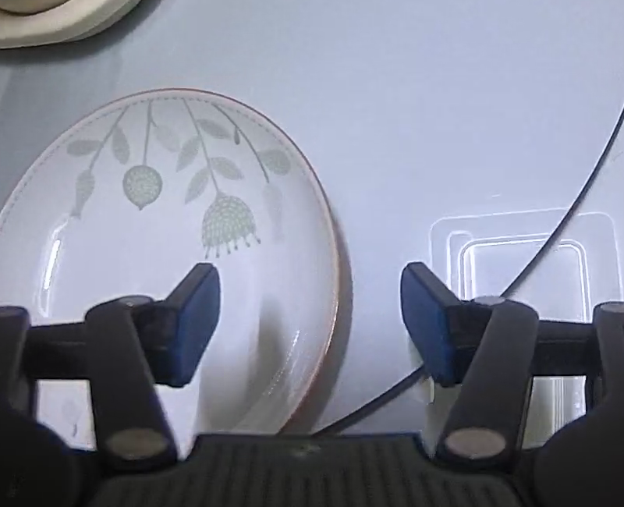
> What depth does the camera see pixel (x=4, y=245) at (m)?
Maybe 0.271 meters.
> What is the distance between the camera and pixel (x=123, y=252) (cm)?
Estimated at 28.7 centimeters.
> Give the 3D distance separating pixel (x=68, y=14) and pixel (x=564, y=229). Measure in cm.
About 29.8 centimeters.
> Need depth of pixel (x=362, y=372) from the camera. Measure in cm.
24.1 centimeters or so.
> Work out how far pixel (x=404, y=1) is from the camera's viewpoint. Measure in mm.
It's about 281 millimeters away.
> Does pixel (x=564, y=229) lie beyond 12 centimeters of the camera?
Yes.
